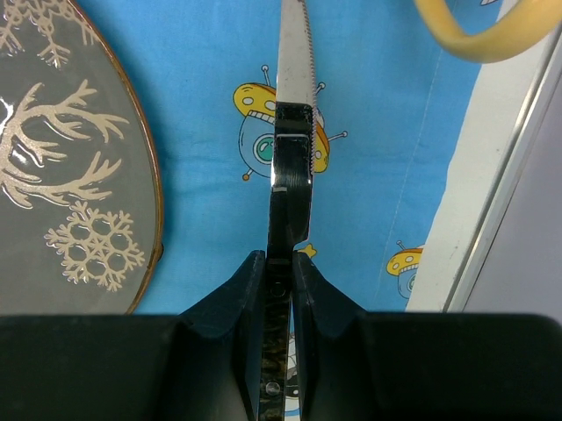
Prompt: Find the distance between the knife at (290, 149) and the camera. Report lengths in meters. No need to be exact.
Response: 0.12 m

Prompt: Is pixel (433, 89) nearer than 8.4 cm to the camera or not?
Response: No

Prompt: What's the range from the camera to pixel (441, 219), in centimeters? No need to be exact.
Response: 21 cm

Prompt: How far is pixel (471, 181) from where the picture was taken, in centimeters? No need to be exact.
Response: 21 cm

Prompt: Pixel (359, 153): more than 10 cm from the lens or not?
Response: Yes

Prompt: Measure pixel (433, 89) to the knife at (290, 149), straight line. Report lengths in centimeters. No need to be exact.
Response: 10 cm

